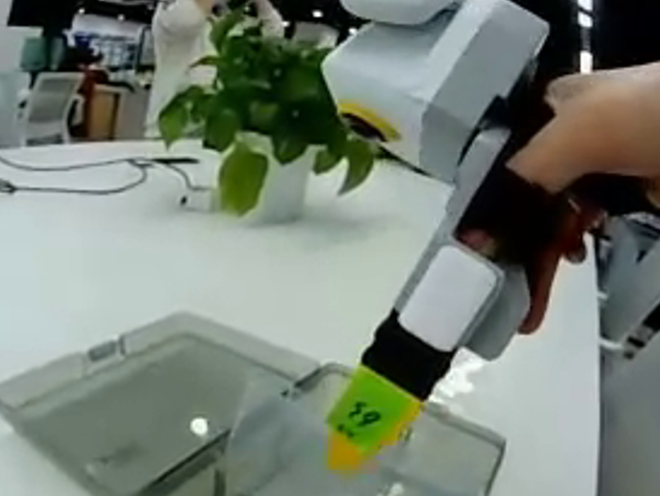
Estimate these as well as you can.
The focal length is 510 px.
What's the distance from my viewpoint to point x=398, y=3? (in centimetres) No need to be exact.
Around 16 cm

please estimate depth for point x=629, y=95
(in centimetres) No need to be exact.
Around 14 cm

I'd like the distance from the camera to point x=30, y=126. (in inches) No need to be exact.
Around 95 in

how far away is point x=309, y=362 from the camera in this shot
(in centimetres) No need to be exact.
Around 31 cm

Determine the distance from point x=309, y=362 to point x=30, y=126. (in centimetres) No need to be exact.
Around 278 cm

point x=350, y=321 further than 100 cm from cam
No

